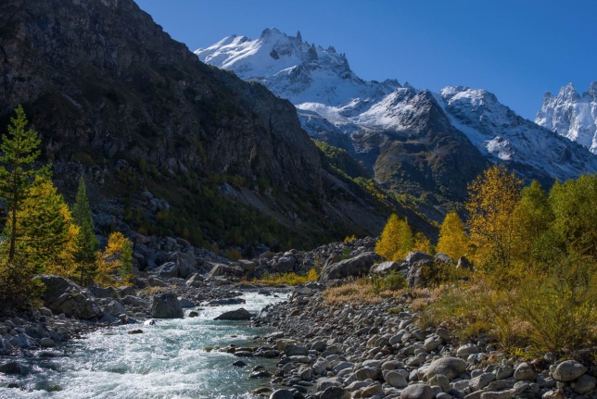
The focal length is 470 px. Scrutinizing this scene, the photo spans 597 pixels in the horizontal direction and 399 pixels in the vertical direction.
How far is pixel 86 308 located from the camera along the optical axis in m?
26.3

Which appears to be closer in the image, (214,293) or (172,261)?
(214,293)

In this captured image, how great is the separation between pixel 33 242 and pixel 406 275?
2113 cm

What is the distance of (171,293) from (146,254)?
39.8m

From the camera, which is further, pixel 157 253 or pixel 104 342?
pixel 157 253

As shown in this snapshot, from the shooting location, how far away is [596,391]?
9393 mm

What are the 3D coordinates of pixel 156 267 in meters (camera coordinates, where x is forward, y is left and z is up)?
(65.11, 19.74, -9.40)

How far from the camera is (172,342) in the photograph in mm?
22467

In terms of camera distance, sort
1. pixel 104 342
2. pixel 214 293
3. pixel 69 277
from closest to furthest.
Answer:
pixel 104 342
pixel 69 277
pixel 214 293

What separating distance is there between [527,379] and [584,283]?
3820mm

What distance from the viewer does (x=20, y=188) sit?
26.0 metres

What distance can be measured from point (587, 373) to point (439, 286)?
1190 cm

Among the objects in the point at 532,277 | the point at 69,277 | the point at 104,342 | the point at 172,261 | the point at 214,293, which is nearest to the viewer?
the point at 532,277

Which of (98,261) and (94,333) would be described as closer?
(94,333)

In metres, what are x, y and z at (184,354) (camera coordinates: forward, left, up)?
(19.91, 4.82, -6.58)

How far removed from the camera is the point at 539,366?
421 inches

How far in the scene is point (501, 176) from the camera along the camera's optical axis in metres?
27.4

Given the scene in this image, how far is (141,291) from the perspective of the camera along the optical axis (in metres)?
44.2

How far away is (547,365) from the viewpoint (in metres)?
10.6

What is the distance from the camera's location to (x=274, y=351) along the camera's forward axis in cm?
1873

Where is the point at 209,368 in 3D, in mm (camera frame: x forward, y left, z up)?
(17198, 3284, -6234)

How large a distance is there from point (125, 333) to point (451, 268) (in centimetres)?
1669

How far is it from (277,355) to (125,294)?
2547cm
